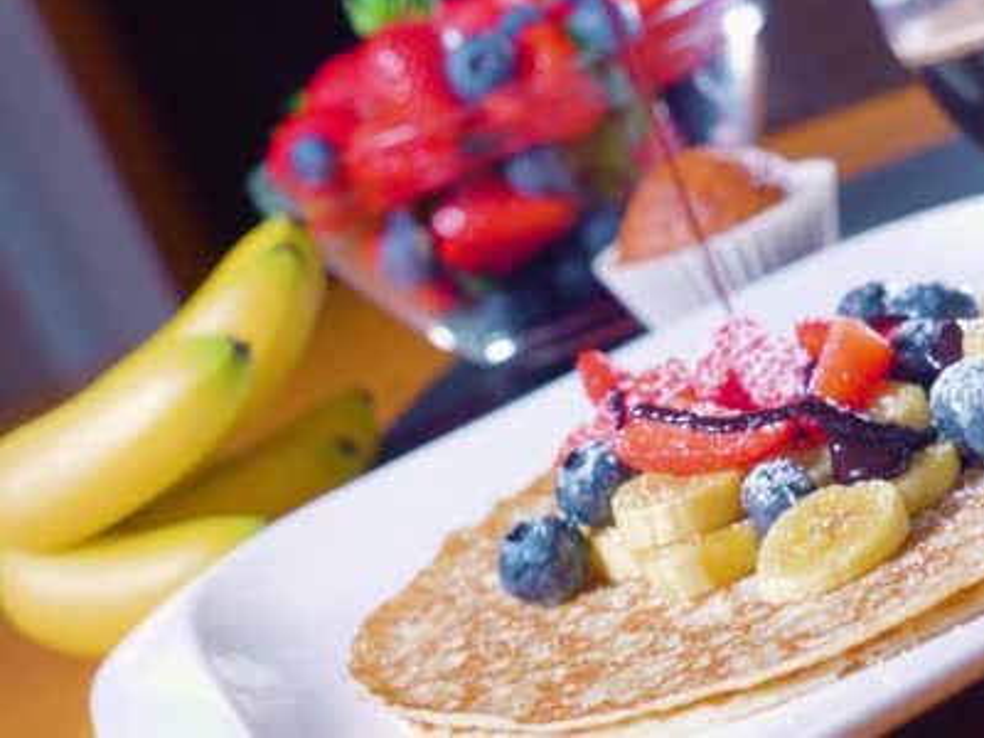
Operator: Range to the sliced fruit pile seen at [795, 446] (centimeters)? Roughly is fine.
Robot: approximately 56 centimetres
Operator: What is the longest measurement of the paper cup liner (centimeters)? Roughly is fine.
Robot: approximately 7 centimetres
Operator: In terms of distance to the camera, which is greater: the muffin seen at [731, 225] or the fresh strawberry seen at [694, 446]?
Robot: the muffin
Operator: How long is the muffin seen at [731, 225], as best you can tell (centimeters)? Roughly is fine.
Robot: approximately 7 centimetres
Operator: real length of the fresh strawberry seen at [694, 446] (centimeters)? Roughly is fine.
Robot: approximately 4 centimetres
